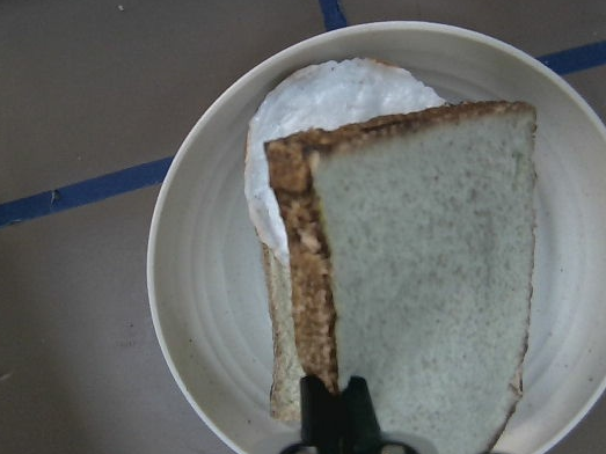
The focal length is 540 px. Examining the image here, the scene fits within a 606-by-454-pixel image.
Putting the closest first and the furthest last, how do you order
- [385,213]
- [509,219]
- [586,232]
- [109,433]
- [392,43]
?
1. [385,213]
2. [509,219]
3. [392,43]
4. [586,232]
5. [109,433]

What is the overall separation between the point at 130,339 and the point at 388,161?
0.16 m

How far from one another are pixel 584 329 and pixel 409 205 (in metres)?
0.13

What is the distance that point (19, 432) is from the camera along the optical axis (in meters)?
0.26

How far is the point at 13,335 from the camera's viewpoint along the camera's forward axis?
247mm

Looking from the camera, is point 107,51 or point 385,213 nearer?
point 385,213

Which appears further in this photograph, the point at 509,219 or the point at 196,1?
the point at 196,1

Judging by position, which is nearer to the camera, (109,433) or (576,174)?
(576,174)

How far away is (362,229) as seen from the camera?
0.14 m

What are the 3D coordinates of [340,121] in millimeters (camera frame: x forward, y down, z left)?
(206, -41, -14)

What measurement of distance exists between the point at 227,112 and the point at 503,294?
0.393 ft

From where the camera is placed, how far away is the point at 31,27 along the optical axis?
0.734 feet

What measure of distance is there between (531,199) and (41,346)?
21.8 centimetres

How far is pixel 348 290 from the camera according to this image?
0.466 feet

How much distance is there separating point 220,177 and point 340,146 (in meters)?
0.10

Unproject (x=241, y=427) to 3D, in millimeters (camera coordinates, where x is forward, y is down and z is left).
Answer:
(229, 85, 26)

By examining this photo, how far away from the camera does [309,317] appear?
143mm

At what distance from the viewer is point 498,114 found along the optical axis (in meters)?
0.16

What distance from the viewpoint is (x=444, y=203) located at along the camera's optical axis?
0.16 meters

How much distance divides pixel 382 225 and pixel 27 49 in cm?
17.7

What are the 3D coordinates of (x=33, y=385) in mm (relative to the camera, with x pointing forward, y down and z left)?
(252, 74, 127)

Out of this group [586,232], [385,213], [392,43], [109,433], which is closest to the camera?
[385,213]

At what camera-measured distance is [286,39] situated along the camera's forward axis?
0.738 ft
